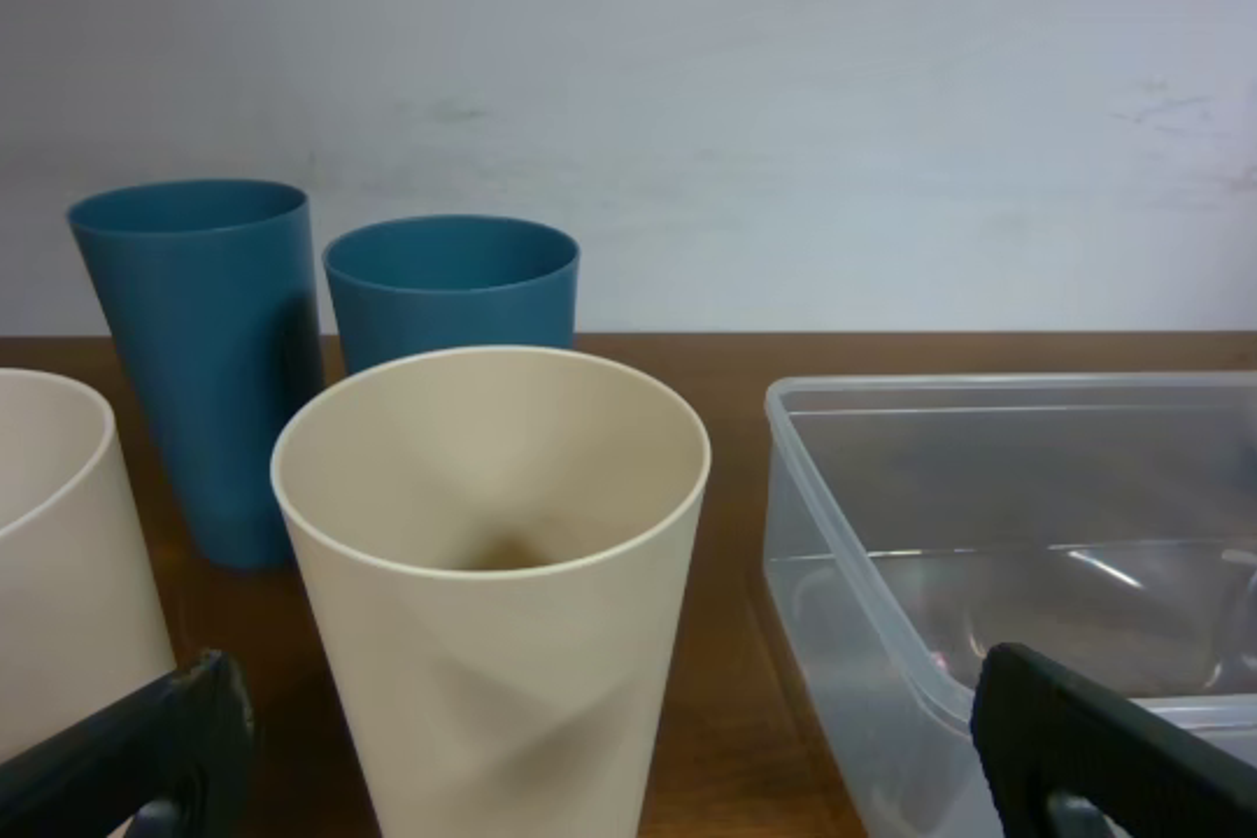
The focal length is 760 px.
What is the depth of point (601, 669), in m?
0.152
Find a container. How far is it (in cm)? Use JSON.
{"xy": [1067, 513], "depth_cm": 38.7}
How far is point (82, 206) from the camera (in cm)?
29.7
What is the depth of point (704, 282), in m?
0.640
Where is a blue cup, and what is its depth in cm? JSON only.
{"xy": [196, 252], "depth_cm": 27.9}
